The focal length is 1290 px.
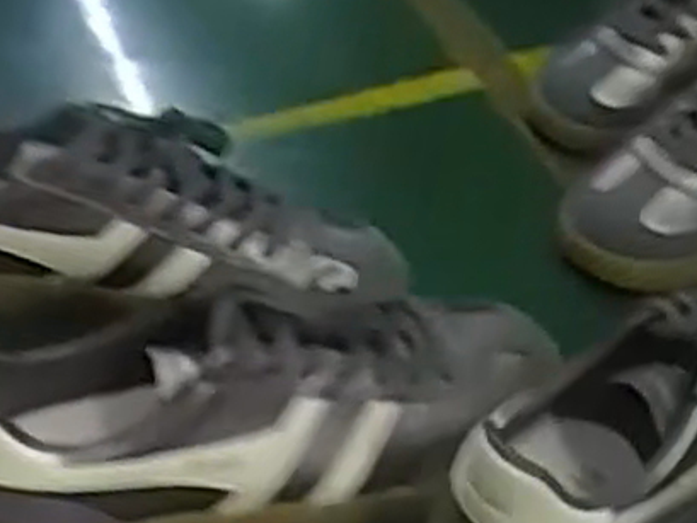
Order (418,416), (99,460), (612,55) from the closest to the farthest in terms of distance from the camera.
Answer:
(99,460)
(418,416)
(612,55)

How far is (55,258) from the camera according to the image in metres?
0.618

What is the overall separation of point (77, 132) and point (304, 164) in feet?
0.529

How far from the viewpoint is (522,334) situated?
59.8cm

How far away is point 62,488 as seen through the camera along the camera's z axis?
1.671 feet

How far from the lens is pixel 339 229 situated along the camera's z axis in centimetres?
63.8

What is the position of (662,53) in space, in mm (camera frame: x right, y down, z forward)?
(179, -119, 736)

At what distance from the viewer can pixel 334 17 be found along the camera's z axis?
1.317m

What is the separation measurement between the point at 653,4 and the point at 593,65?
65 mm

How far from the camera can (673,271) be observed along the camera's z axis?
0.655 meters

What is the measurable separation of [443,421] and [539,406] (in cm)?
5.8

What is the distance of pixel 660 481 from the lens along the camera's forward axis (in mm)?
497

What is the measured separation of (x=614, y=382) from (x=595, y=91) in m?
0.252

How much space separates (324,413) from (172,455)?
6.5 centimetres

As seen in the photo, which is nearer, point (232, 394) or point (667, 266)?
point (232, 394)

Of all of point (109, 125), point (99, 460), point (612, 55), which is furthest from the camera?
point (612, 55)

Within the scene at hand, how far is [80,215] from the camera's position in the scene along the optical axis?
602mm

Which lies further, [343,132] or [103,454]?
[343,132]

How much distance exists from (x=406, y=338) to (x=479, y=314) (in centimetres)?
5.1

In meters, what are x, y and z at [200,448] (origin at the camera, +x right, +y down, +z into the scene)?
(-0.059, 0.075, 0.518)

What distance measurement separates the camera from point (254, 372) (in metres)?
0.519

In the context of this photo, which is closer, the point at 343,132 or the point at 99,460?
the point at 99,460

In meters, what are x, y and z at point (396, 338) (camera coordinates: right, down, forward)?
(0.021, 0.033, 0.556)
